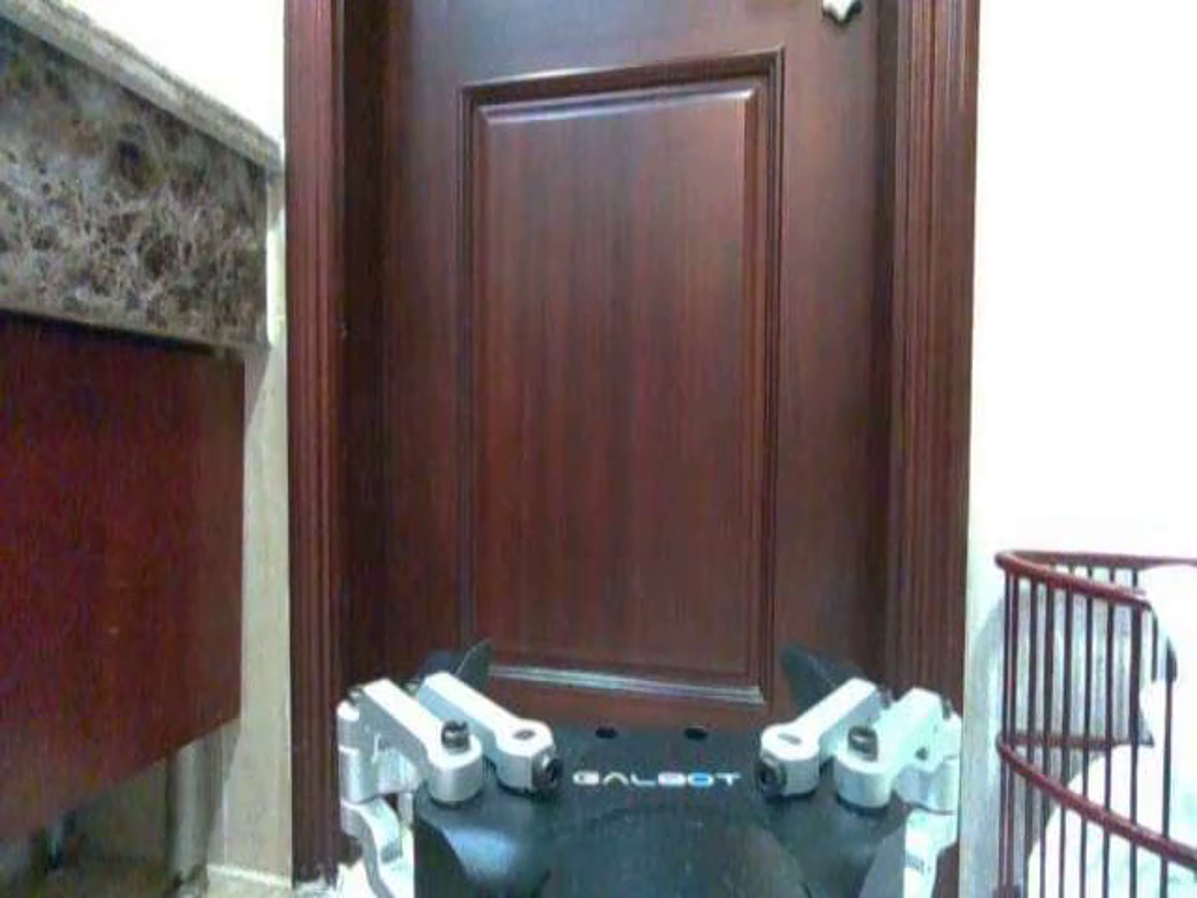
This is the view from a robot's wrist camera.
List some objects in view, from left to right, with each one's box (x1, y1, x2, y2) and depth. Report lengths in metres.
dark red wooden cabinet: [0, 318, 243, 842]; 0.640 m
brown marble countertop: [0, 0, 281, 348]; 0.608 m
brown wooden door: [370, 0, 888, 722]; 0.804 m

